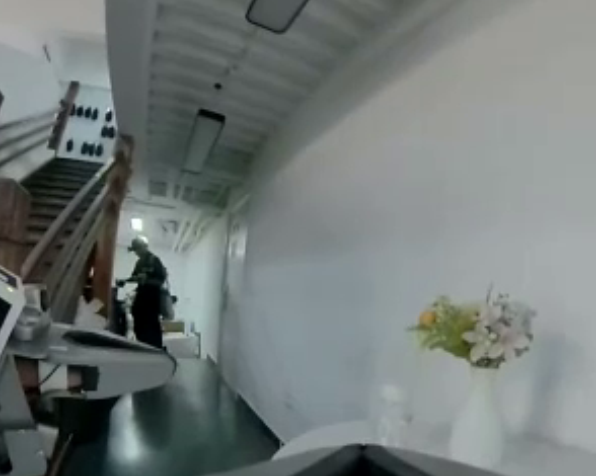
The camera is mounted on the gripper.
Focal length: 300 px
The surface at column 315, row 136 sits 2017 mm from the camera.
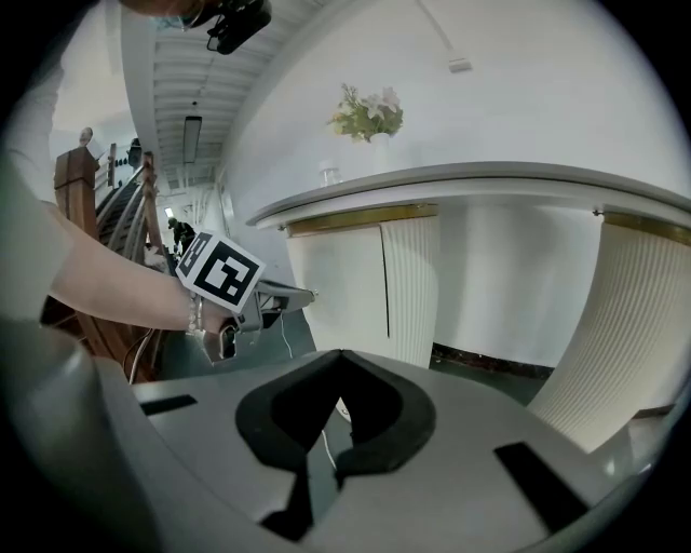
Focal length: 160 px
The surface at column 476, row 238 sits 493 mm from the camera.
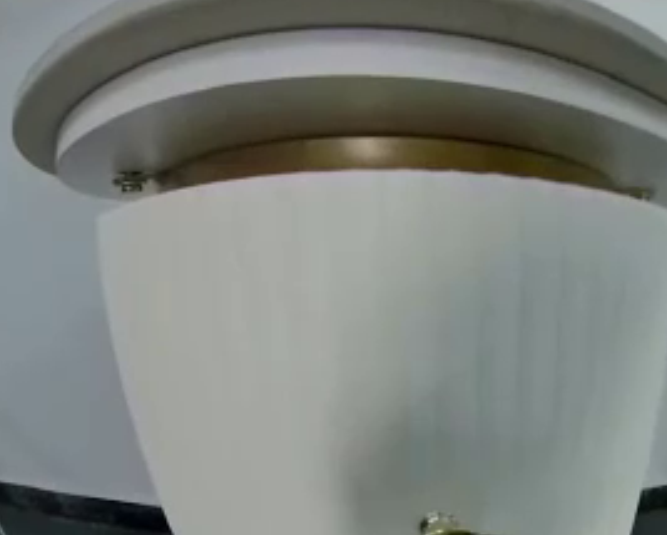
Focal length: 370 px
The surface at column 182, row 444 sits 142 mm from the camera.
